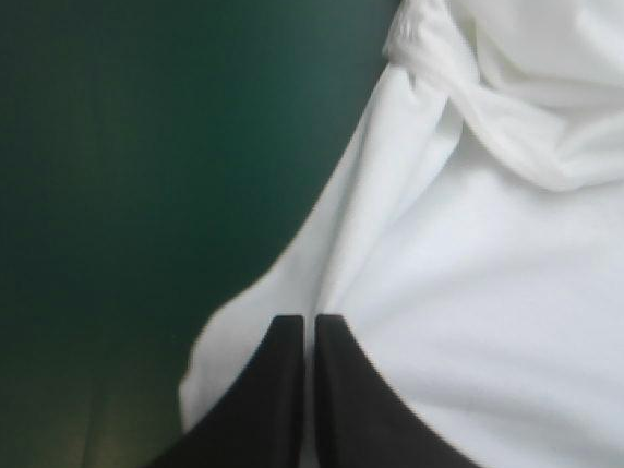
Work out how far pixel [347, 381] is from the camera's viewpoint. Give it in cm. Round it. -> approx. 9 cm
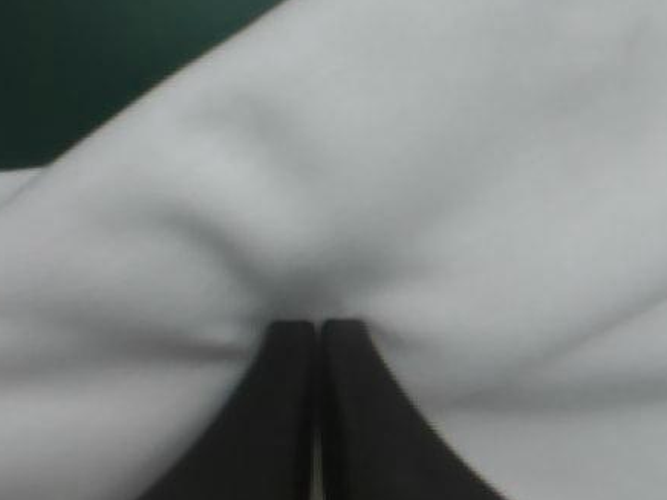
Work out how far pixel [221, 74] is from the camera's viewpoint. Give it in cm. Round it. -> approx. 11 cm
